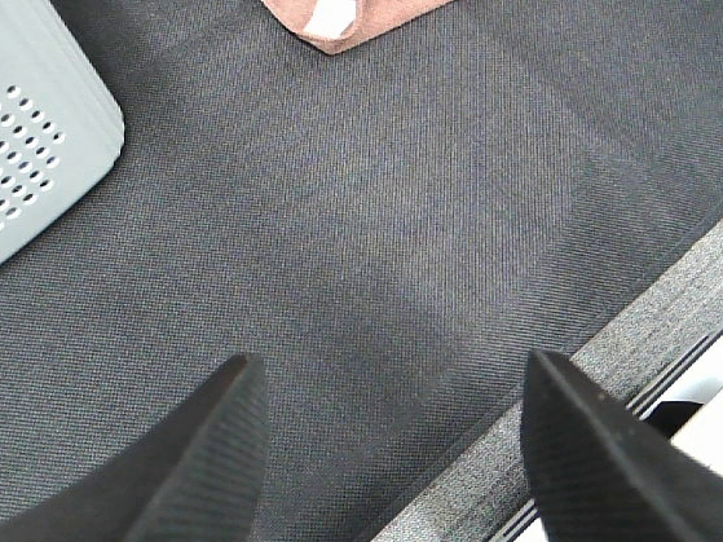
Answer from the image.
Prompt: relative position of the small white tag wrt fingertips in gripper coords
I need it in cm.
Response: 3.3 cm to the left; 5.5 cm up; 32.1 cm forward.

